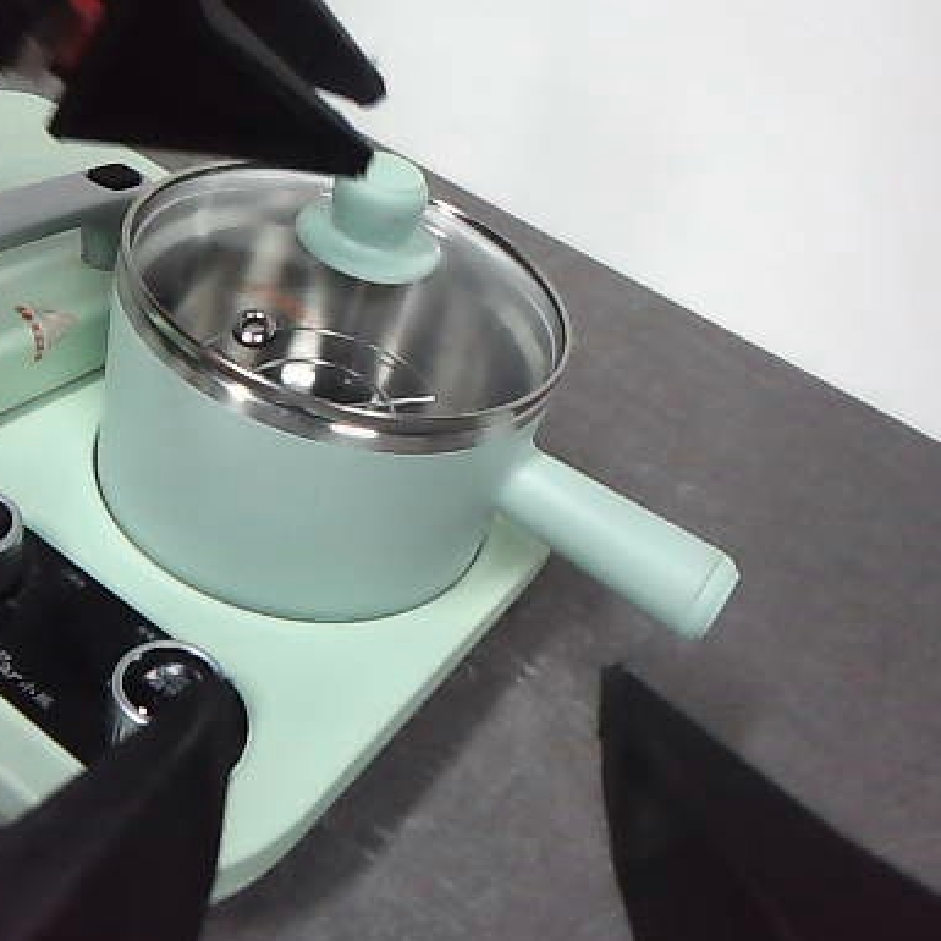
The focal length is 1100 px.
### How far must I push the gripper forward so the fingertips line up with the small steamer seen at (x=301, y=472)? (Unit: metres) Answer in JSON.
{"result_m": 0.202}

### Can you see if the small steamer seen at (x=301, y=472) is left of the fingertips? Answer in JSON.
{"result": true}

